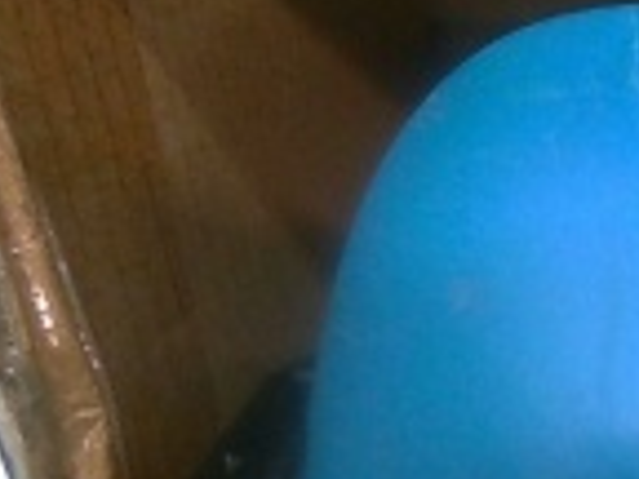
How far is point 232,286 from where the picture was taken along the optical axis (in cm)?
10.7

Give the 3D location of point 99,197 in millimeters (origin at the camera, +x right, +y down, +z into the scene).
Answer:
(-18, -3, 87)

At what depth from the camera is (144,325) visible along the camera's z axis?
9.0 centimetres

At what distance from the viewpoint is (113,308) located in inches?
3.35

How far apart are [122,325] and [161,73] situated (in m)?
0.028

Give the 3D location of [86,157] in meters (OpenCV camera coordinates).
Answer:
(-0.018, -0.006, 0.086)

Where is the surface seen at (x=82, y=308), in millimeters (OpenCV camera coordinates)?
(-18, 6, 81)

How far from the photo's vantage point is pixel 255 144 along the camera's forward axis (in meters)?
0.118

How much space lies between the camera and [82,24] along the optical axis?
9.0 centimetres

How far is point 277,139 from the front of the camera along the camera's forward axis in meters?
0.125

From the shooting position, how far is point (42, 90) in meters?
0.082

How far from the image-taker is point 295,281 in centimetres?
12.3

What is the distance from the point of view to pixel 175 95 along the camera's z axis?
103 millimetres
